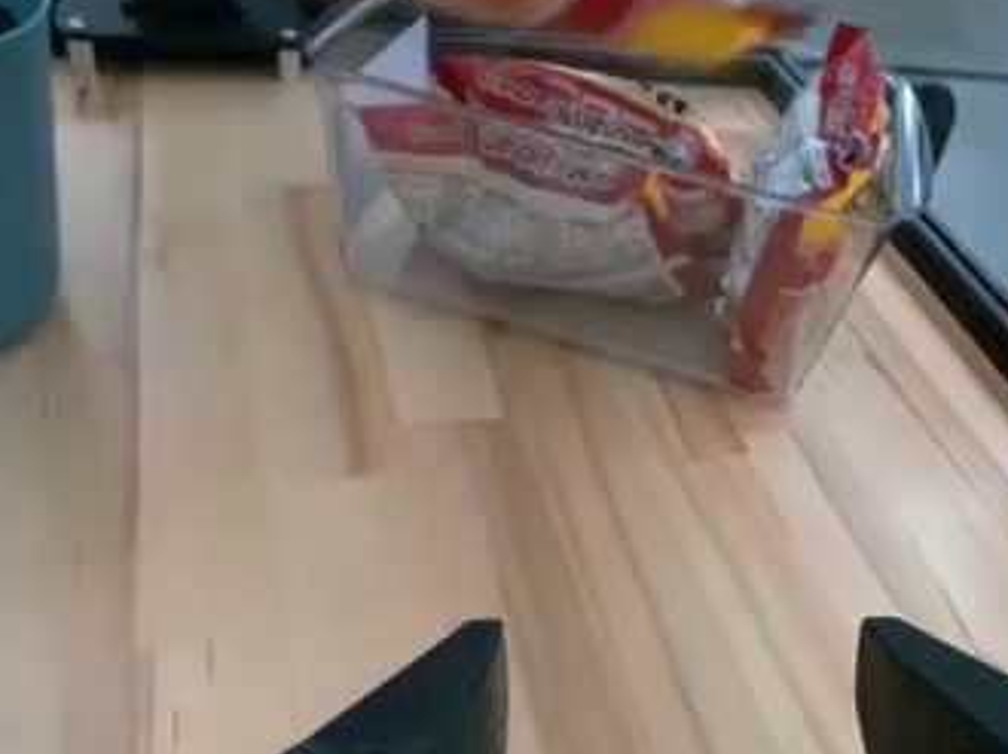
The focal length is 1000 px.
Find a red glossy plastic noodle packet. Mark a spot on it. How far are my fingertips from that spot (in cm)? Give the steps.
Where the fingertips would meet: at (699, 654), depth ≈ 10.9 cm
Red glossy plastic noodle packet: at (814, 169), depth ≈ 38.2 cm
Ahead = object depth − fingertip depth = 38.2 − 10.9 = 27.3 cm
Right of the fingertips ≈ 7.1 cm
Down from the fingertips ≈ -14.1 cm
Total distance = √(ahead² + right² + down²) = √(27.3² + 7.1² + (-14.1)²) = 31.5 cm
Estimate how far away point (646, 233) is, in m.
0.388
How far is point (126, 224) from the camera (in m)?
0.441
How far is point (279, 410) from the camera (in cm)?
37.7
